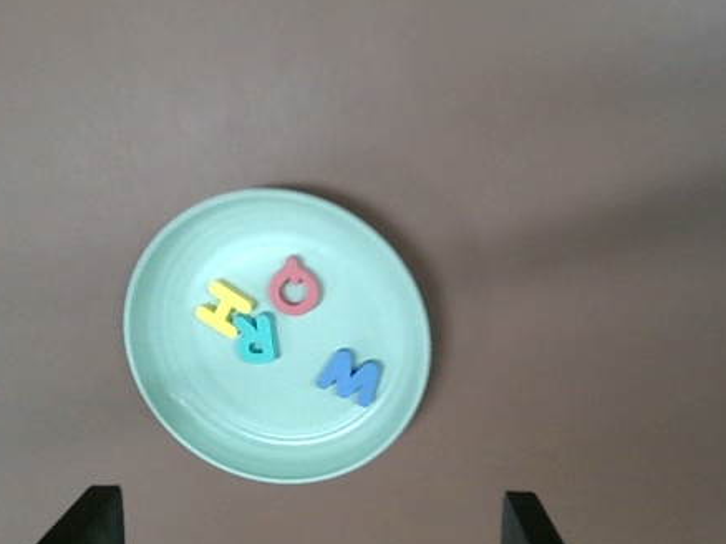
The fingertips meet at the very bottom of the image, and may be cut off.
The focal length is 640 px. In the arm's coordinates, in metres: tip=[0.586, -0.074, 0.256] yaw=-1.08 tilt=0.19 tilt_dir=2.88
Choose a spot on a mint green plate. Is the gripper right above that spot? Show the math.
Mint green plate: pixel (358, 266)
Where the gripper would land: (391, 289)
Gap right in the image ~ -0.021 m
Gap up in the image ~ 0.014 m
Image right, in the arm's axes = (cos(yaw), sin(yaw)) = (cos(-1.08), sin(-1.08)) = (0.471, -0.882)
Image up, in the arm's axes = (-sin(yaw), cos(yaw)) = (0.882, 0.471)
Move = gap right * image right + gap up * image up = -0.021 * (0.471, -0.882) + 0.014 * (0.882, 0.471) = (0.002, 0.025) m
Goal = tip + move = (0.586, -0.074) + (0.002, 0.025) = (0.588, -0.049) m
Length of the move = sqrt(0.002**2 + 0.025**2) = 0.025 m
Lined up (within 0.02 m)? 0.025 >= 0.02, so no
